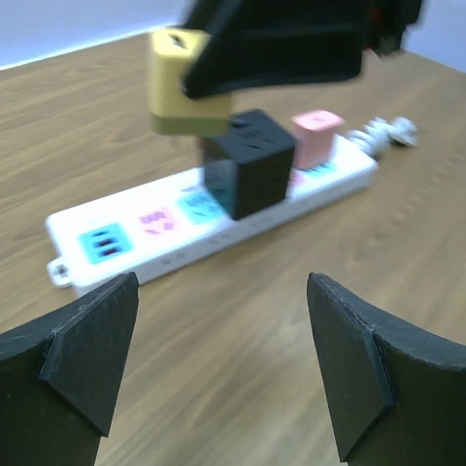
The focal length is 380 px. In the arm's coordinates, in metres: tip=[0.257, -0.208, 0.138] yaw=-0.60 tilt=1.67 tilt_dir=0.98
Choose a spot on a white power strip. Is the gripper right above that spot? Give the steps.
White power strip: pixel (151, 228)
Where the gripper would land: (216, 407)
Offset right in the picture ≈ -0.056 m
Offset up in the picture ≈ 0.122 m
Picture right, in the arm's axes = (cos(yaw), sin(yaw)) = (cos(-0.60), sin(-0.60)) = (0.825, -0.565)
Picture up, in the arm's axes = (-sin(yaw), cos(yaw)) = (0.565, 0.825)
Move = offset right × picture right + offset up × picture up = -0.056 × (0.825, -0.565) + 0.122 × (0.565, 0.825) = (0.023, 0.132) m
Goal = tip + move = (0.257, -0.208) + (0.023, 0.132) = (0.280, -0.076) m
Distance to move = √(0.023² + 0.132²) = 0.134 m
Lined up (within 0.02 m)? 0.134 ≥ 0.02, so no
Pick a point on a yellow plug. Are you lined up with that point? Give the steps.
Yellow plug: pixel (178, 114)
Where the gripper would land: (216, 407)
Offset right in the picture ≈ -0.025 m
Offset up in the picture ≈ 0.083 m
Picture right, in the arm's axes = (cos(yaw), sin(yaw)) = (cos(-0.60), sin(-0.60)) = (0.825, -0.565)
Picture up, in the arm's axes = (-sin(yaw), cos(yaw)) = (0.565, 0.825)
Move = offset right × picture right + offset up × picture up = -0.025 × (0.825, -0.565) + 0.083 × (0.565, 0.825) = (0.026, 0.083) m
Goal = tip + move = (0.257, -0.208) + (0.026, 0.083) = (0.283, -0.125) m
Distance to move = √(0.026² + 0.083²) = 0.087 m
Lined up (within 0.02 m)? 0.087 ≥ 0.02, so no
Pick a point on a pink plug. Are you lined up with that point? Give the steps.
Pink plug: pixel (317, 125)
Where the gripper would land: (216, 407)
Offset right in the picture ≈ 0.080 m
Offset up in the picture ≈ 0.212 m
Picture right, in the arm's axes = (cos(yaw), sin(yaw)) = (cos(-0.60), sin(-0.60)) = (0.825, -0.565)
Picture up, in the arm's axes = (-sin(yaw), cos(yaw)) = (0.565, 0.825)
Move = offset right × picture right + offset up × picture up = 0.080 × (0.825, -0.565) + 0.212 × (0.565, 0.825) = (0.186, 0.130) m
Goal = tip + move = (0.257, -0.208) + (0.186, 0.130) = (0.443, -0.078) m
Distance to move = √(0.186² + 0.130²) = 0.227 m
Lined up (within 0.02 m)? 0.227 ≥ 0.02, so no
